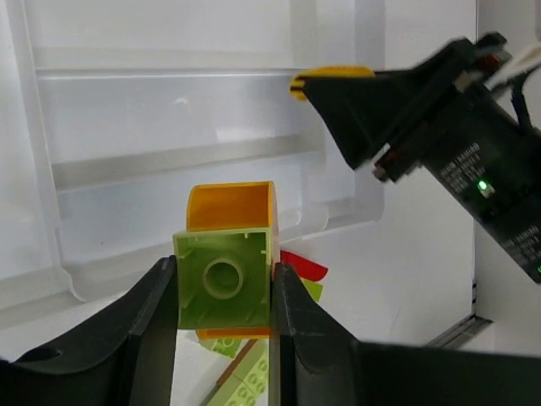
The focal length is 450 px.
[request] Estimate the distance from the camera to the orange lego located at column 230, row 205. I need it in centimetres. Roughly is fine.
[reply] 17 centimetres
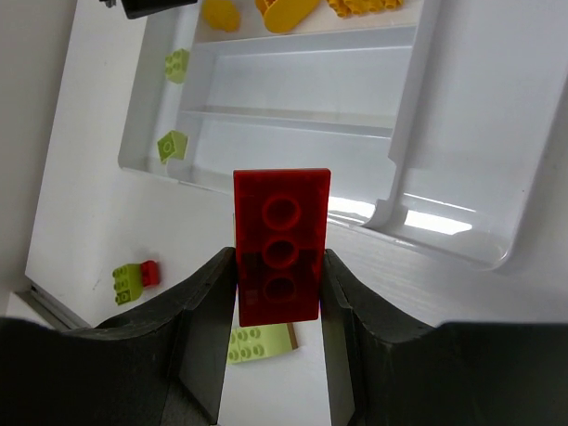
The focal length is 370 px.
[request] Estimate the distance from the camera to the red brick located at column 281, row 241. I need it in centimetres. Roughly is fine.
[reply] 13 centimetres
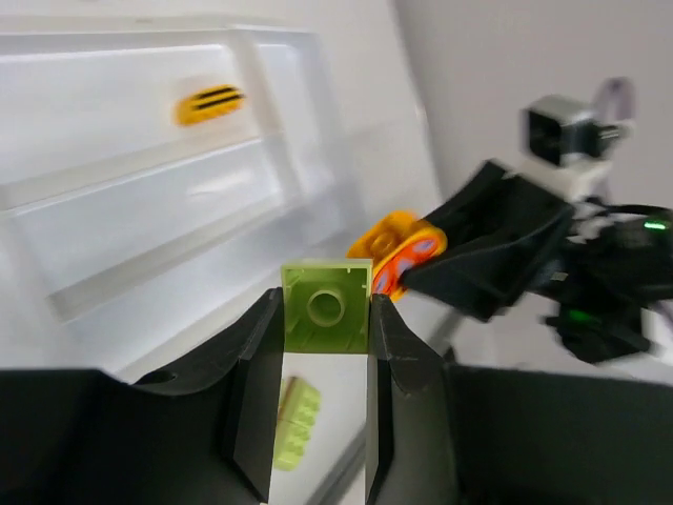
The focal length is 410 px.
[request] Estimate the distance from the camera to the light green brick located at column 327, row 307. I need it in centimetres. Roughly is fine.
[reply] 15 centimetres
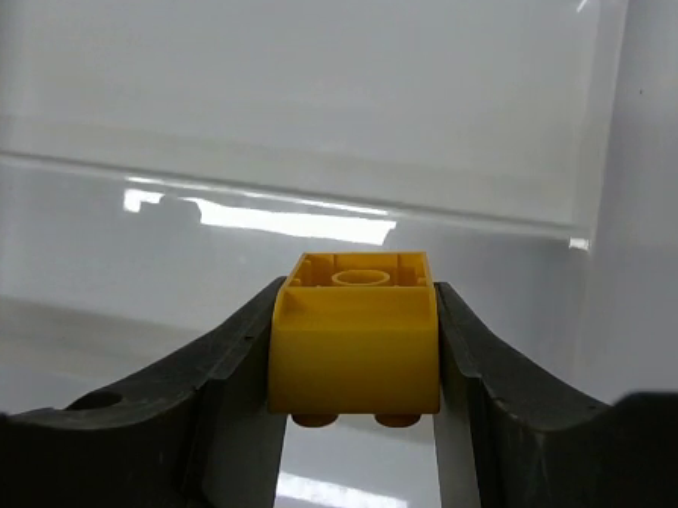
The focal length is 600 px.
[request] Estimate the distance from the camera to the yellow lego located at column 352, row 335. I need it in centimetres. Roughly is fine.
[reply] 11 centimetres
